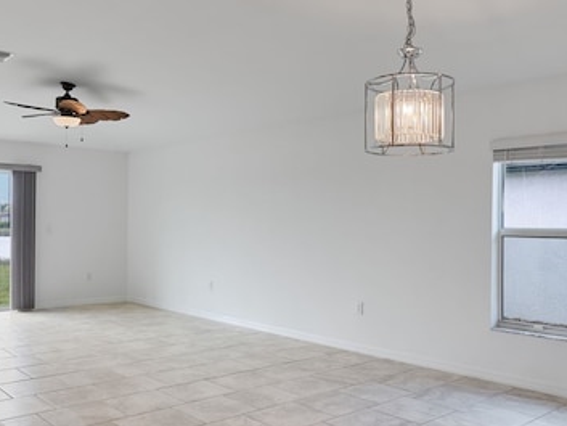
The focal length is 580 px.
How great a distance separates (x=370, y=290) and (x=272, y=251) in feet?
4.93

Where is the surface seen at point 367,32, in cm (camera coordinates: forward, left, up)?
(358, -52, 111)

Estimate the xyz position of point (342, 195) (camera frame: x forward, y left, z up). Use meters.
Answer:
(5.94, -0.61, 0.18)

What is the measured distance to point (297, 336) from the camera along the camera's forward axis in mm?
6372

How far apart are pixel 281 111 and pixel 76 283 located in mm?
4759

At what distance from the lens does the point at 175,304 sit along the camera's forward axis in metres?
8.27

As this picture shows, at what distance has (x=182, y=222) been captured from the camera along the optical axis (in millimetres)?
8143

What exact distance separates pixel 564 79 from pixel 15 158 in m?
7.08

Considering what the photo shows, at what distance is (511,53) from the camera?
388 cm

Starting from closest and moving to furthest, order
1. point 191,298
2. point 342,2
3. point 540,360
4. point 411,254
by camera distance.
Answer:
point 342,2
point 540,360
point 411,254
point 191,298

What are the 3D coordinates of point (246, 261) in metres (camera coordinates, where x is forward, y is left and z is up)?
(7.08, 0.45, -0.59)

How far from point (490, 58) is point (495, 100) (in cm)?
85

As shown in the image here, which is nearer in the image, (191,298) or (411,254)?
(411,254)

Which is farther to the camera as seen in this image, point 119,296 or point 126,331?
point 119,296

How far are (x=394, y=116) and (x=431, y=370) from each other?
317 centimetres

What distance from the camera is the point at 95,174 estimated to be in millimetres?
9038

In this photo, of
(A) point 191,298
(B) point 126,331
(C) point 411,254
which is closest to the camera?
(C) point 411,254

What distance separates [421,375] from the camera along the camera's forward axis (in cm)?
489

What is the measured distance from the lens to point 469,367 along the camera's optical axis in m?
4.86

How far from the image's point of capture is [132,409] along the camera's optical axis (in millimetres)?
3998

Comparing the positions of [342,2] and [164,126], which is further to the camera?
[164,126]

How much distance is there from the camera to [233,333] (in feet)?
21.9

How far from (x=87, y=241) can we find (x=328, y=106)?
16.4 ft
